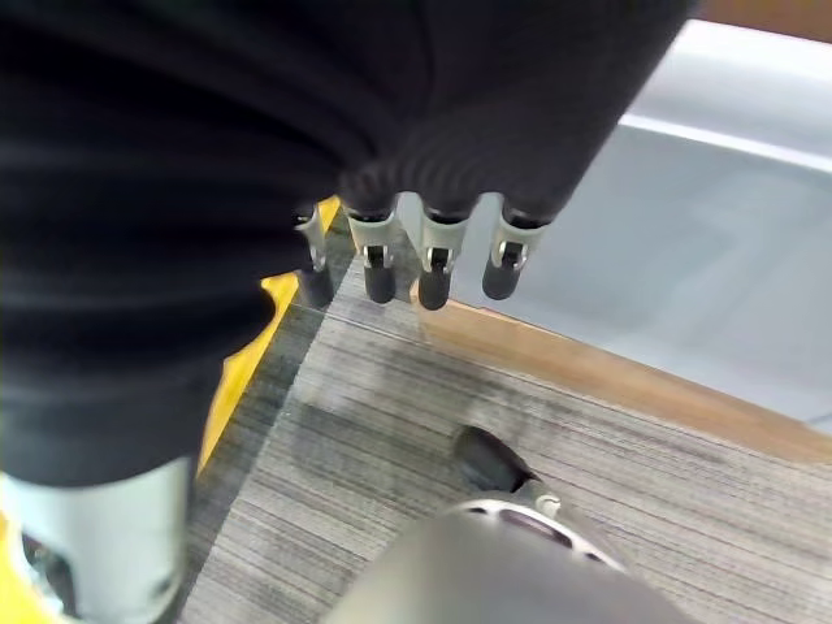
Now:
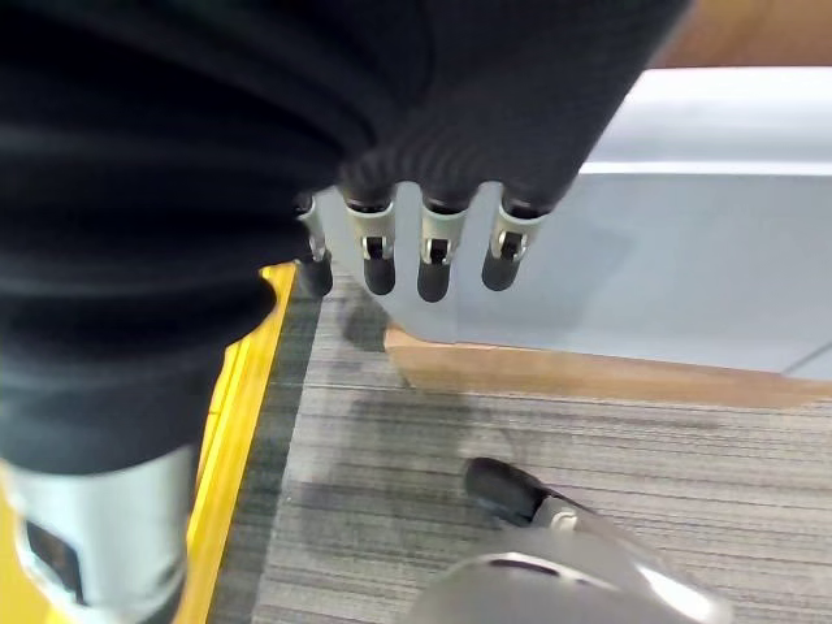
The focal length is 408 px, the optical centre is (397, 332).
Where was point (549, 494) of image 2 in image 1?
[532, 478]
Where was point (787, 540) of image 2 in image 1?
[754, 587]
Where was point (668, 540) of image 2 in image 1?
[635, 553]
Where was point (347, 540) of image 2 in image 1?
[332, 466]
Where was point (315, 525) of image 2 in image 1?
[306, 445]
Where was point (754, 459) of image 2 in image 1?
[748, 503]
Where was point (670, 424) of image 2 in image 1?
[673, 446]
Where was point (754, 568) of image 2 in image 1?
[712, 604]
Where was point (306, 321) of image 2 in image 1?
[343, 255]
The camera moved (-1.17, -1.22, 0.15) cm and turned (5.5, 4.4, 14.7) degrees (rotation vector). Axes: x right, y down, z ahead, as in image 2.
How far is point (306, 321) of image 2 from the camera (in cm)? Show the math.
Match in image 1: (343, 255)
Lens distortion: small
Corrected for the turn = (343, 255) rotated by (-5.5, -4.4, -14.7) degrees = (299, 314)
Shift in x = 299 - 306 = -7 px, too small to triangulate
Depth by eye ≈ 68.7 cm
